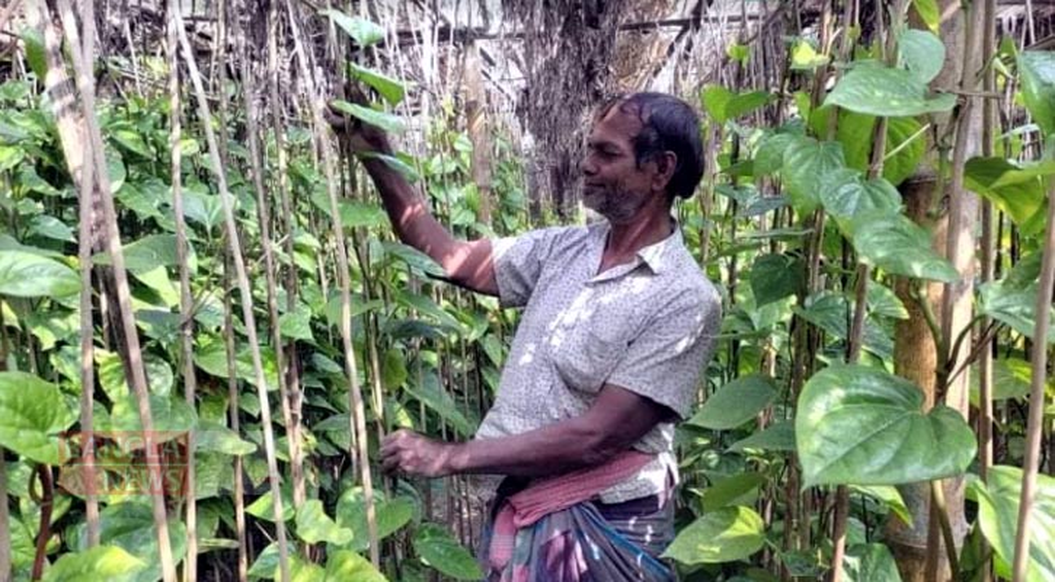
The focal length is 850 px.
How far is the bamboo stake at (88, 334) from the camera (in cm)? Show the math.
Edges: (85, 69), (91, 546)
True size ≈ 29.4 cm
Size in pixels = sqrt((91 - 85)^2 + (546 - 69)^2) = 477 px
Distance = focal length * true size / size in pixels = 850 * 29.4 / 477 = 52.4 cm
